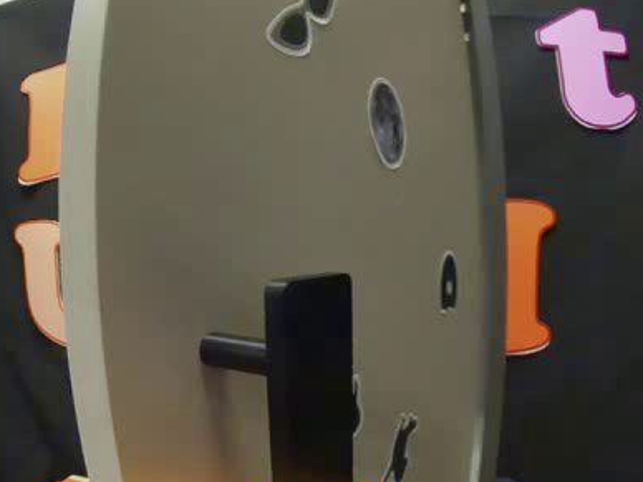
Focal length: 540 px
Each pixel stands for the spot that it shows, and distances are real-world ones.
How far do you reckon the spot at pixel <531, 313> is from the spot at pixel <569, 411>? 21.4 centimeters
what is distance between the spot at pixel <613, 231> and the spot at pixel <509, 163> 22.5 centimeters
how far the spot at pixel <587, 60> from the spot at pixel <577, 0> 14.5 centimeters
What is the distance between the camera and the spot at pixel <613, 231>? 82.9 centimeters
Less than 150 centimeters from the camera: is that where the spot at pixel <509, 163> is? True or false? True
Camera distance of the spot at pixel <569, 411>? 82.5 centimeters
